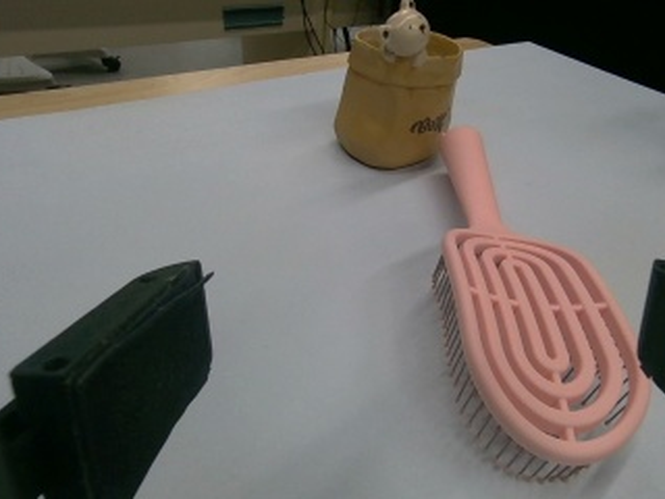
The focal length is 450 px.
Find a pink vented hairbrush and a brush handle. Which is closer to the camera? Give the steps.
Pink vented hairbrush: pixel (551, 381), depth ≈ 16.3 cm
Brush handle: pixel (462, 150), depth ≈ 28.9 cm
Comparison: 16.3 < 28.9
Closer to the camera: pink vented hairbrush
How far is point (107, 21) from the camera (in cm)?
120.5
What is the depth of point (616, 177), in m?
0.362
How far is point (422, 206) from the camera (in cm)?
29.2
